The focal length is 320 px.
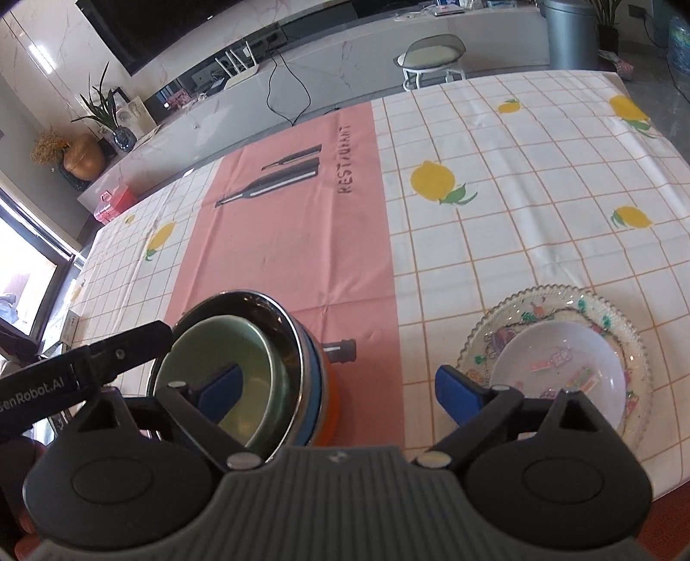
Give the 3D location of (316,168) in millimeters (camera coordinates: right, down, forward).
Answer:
(-31, -157, 394)

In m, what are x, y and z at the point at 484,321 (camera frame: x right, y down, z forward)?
(0.096, 0.020, 0.199)

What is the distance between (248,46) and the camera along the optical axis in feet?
3.956

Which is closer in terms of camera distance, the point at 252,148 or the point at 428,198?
the point at 428,198

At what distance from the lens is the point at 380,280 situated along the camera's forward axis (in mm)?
274

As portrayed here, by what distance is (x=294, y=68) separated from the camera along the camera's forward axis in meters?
1.170

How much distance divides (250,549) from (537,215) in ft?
0.993

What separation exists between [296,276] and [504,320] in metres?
0.193

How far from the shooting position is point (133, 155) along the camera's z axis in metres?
1.507

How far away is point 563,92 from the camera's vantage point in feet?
1.035

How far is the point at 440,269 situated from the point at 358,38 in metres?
1.302

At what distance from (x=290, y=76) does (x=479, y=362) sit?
4.782 ft

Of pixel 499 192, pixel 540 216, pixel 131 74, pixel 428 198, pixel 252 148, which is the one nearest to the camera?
pixel 540 216

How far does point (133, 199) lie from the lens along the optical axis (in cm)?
166.3

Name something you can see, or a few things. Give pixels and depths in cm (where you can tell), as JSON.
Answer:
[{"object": "glass plate", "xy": [496, 319]}, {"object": "white bowl", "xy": [561, 363], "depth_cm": 17.0}, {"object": "counter", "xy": [518, 194], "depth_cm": 26.4}]

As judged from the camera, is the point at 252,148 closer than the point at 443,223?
No

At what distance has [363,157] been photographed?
371 mm

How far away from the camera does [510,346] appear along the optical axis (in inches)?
7.07
